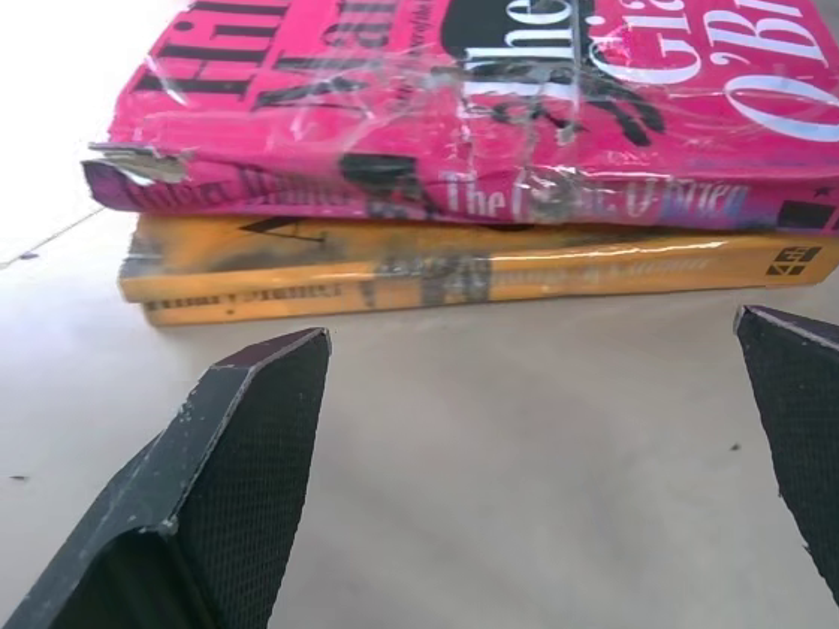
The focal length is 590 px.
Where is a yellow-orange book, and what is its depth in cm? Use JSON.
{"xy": [449, 272], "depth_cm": 15.7}
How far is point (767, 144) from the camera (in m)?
0.154
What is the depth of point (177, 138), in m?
0.146
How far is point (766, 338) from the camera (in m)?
0.093
